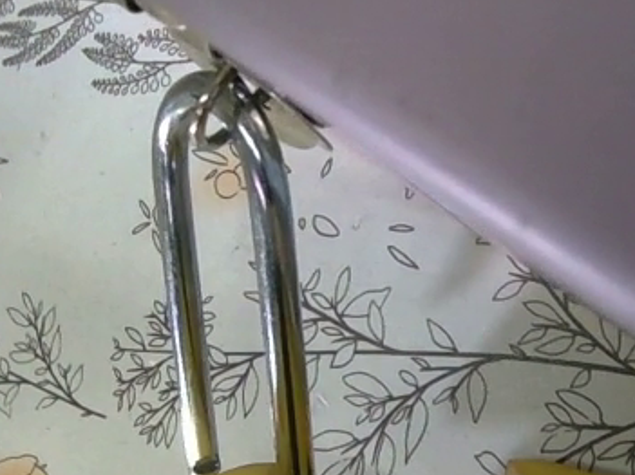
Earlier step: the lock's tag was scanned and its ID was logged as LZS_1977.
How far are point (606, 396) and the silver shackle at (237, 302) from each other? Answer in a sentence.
It's about 5.9 cm.
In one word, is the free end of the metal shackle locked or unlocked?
Unlocked
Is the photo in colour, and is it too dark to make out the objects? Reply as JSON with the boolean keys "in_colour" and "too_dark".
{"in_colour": true, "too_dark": false}
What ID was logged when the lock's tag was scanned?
LZS_1977
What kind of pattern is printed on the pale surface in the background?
Leafy branches drawn in outline
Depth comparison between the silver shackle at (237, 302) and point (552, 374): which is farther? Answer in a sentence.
The silver shackle at (237, 302), it's more distant.
